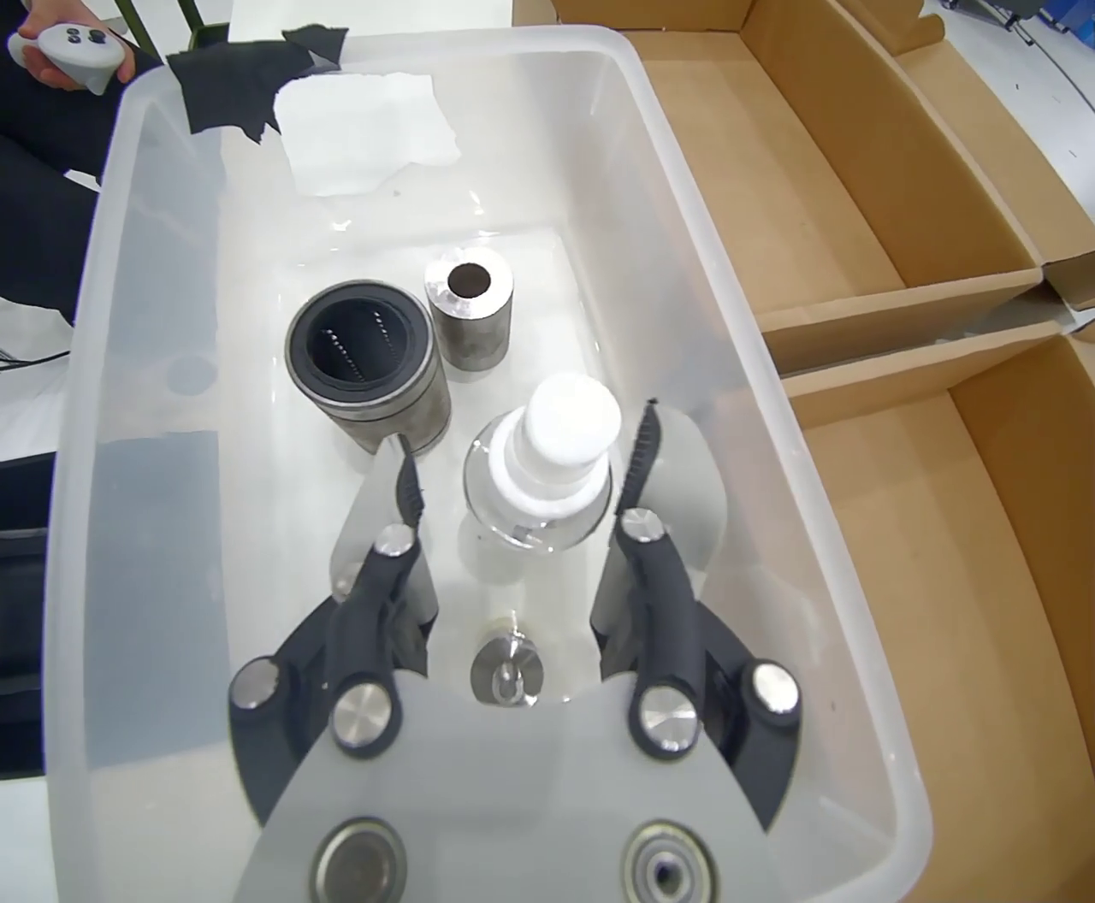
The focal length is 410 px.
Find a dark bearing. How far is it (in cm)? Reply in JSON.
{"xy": [365, 358], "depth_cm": 17.0}
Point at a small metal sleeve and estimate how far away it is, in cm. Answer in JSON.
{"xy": [472, 309], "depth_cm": 17.1}
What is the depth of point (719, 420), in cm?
13.4
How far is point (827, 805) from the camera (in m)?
0.103
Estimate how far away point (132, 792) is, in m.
0.091
